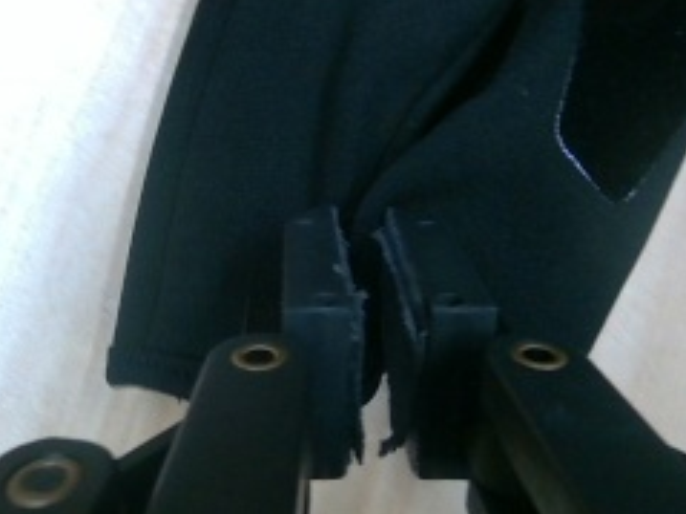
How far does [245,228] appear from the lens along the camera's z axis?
0.111 m

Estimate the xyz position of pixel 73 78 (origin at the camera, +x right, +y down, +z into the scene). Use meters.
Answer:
(-0.053, -0.035, 0.121)

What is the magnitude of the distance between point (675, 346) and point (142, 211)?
11.7 cm

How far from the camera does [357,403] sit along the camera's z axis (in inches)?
3.41

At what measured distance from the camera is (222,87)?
109 millimetres

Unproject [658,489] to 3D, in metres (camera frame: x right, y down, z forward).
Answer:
(0.028, 0.021, 0.056)

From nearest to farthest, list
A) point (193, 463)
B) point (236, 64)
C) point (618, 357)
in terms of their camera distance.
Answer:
point (193, 463)
point (236, 64)
point (618, 357)

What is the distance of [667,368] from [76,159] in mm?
133

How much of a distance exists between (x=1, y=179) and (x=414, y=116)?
0.080 m

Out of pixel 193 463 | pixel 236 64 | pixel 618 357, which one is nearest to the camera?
pixel 193 463

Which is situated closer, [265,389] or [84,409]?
[265,389]

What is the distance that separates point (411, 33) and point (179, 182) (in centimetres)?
5.0

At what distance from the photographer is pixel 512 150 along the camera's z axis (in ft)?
0.370

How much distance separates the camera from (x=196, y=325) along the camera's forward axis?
0.355ft

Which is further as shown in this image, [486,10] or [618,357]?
[618,357]

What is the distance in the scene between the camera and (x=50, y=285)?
0.389 feet

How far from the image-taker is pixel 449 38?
0.383 ft

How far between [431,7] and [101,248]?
7.7 centimetres

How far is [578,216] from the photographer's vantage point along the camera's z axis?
0.116m

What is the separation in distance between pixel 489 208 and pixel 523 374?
48 mm

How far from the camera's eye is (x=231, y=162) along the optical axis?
0.109 meters

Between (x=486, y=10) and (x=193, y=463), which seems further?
(x=486, y=10)

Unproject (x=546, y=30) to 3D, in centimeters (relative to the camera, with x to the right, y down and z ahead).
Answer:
(3.7, -4.1, 11.5)
